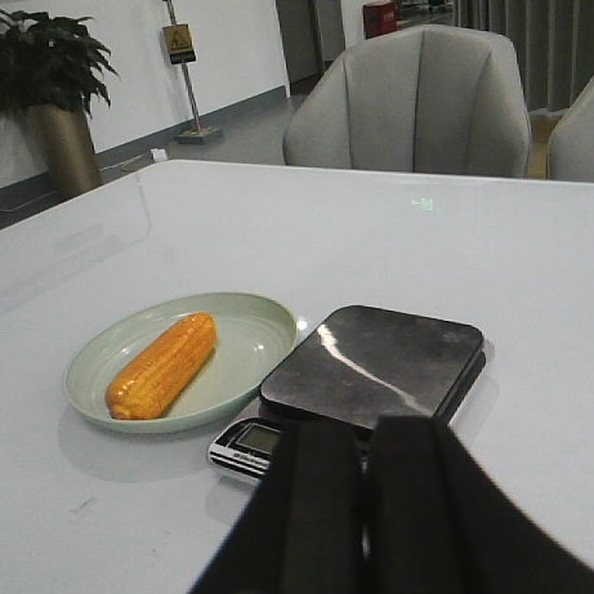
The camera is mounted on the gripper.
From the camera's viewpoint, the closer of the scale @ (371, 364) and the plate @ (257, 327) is the scale.
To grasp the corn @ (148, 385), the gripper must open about 4.5cm.
